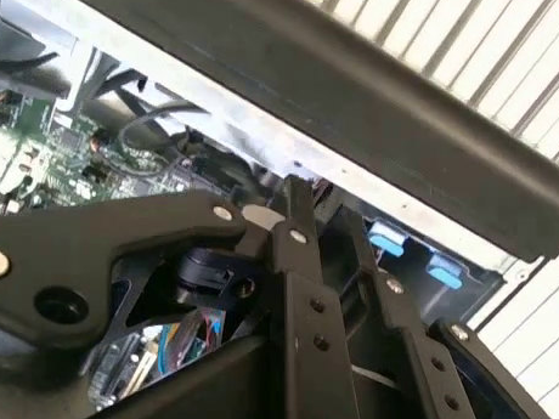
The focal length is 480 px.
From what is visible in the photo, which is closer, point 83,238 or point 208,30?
point 83,238

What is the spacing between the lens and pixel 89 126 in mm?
346

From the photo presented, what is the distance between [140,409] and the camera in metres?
0.07

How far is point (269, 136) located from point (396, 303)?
3.48 inches

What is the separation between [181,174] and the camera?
0.35 m

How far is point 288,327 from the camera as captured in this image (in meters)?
0.08

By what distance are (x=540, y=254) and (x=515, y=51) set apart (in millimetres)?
174

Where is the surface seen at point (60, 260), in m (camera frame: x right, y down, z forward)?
(-0.034, 0.008, 0.076)

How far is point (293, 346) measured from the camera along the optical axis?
0.08 metres

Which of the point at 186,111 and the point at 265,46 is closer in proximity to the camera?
the point at 265,46

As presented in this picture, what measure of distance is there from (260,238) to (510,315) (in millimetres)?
352

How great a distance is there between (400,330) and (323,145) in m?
0.10

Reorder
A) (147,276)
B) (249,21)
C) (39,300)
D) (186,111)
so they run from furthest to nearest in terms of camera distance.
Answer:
1. (186,111)
2. (249,21)
3. (147,276)
4. (39,300)

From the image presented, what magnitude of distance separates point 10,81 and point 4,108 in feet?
0.49

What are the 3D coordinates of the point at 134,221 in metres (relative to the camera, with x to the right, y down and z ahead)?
(-0.028, 0.002, 0.093)

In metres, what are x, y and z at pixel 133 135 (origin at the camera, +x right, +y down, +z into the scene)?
(-0.104, -0.053, 0.351)

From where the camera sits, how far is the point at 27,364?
6.5cm

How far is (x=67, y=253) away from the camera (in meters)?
0.08

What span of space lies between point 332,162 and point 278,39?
0.05 metres

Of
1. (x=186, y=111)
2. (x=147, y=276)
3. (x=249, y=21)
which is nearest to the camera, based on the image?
(x=147, y=276)

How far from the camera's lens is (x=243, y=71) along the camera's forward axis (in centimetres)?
17.2

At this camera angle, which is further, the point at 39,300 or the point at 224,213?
the point at 224,213

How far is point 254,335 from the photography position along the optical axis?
0.293 feet
